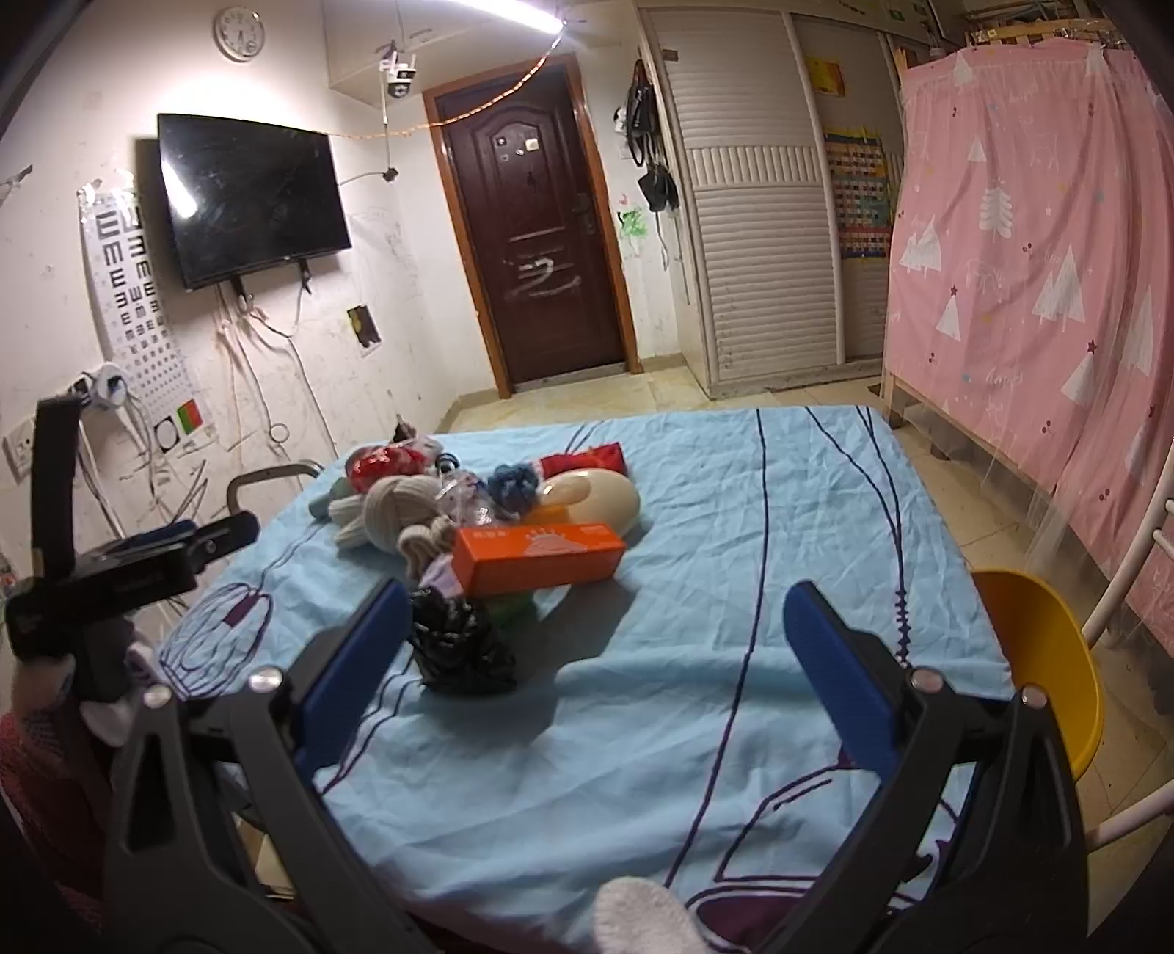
> Should a rope on the television be pulled rightwards to centre it in the frame?
Yes.
> If x were measured leftward from the right edge, which of the television and the image centre would have the higher x, the centre or the object?
The object.
